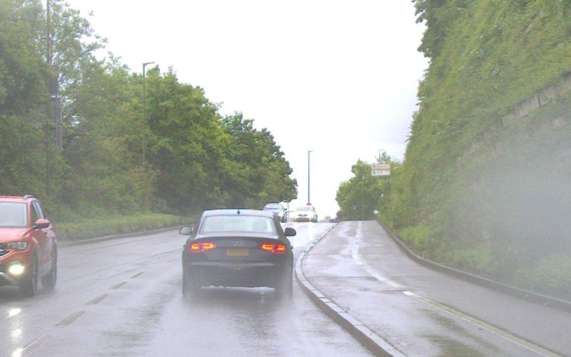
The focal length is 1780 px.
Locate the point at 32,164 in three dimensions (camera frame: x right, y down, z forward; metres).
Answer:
(-7.49, -0.40, 52.57)

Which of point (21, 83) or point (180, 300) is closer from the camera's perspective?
point (180, 300)

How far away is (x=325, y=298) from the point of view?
27.6 meters

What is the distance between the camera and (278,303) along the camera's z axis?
26.2m

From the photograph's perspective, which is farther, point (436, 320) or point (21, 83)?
point (21, 83)

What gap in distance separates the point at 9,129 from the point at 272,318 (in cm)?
2032

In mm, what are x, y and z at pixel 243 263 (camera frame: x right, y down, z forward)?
(-634, 1286, 26923)

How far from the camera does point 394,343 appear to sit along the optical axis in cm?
1824

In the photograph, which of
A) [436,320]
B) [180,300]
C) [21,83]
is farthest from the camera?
[21,83]

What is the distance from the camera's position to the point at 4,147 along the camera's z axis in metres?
45.7

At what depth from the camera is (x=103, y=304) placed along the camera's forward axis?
26.2m

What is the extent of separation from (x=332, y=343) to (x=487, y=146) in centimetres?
2656

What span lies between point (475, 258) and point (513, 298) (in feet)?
24.1

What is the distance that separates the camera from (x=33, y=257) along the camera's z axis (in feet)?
91.0

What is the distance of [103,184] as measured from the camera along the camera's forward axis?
226ft

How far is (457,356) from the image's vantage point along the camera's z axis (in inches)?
665

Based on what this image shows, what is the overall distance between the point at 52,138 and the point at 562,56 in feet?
71.4

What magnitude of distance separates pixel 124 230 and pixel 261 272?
40554 mm

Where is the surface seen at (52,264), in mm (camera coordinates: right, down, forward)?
(-3661, 1350, 27852)

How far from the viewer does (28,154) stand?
53249 mm

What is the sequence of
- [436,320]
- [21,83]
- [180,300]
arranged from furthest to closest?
[21,83]
[180,300]
[436,320]

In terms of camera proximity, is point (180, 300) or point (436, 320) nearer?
point (436, 320)

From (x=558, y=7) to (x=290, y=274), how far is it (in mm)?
16133
